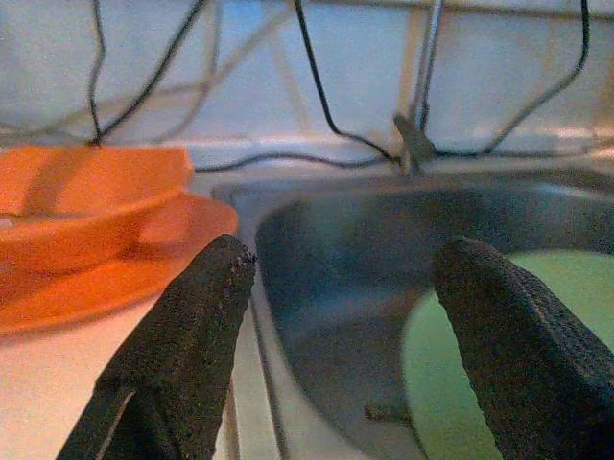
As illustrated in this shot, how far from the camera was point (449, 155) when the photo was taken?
57.4cm

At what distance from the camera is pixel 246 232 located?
0.364 m

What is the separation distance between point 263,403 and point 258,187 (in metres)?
0.309

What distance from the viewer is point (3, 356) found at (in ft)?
0.680

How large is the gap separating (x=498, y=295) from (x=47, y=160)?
393mm

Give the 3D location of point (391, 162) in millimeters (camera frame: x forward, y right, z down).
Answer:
(535, 112, -95)

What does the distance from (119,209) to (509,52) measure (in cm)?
54.9

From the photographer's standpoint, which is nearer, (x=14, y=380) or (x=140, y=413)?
(x=140, y=413)

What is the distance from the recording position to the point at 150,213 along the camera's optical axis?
273mm

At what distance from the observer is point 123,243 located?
0.291 m

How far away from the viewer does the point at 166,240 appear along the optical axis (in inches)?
12.73

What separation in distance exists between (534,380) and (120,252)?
0.298 metres

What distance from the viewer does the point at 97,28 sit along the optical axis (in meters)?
0.393

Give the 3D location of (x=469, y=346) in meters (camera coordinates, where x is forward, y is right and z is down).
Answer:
(0.086, 0.035, 0.026)

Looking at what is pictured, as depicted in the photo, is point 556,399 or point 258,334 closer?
point 556,399

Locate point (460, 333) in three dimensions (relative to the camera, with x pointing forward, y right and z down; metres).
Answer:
(0.090, 0.035, 0.024)

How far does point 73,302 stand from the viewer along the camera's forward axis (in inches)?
9.73

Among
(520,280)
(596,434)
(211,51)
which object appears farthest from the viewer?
(211,51)

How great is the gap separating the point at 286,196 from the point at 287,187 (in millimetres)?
26

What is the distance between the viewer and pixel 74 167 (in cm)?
35.2

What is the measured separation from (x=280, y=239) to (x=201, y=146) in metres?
0.168

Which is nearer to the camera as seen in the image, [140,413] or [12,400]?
[140,413]

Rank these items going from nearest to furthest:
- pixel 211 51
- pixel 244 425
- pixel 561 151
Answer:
pixel 244 425
pixel 211 51
pixel 561 151
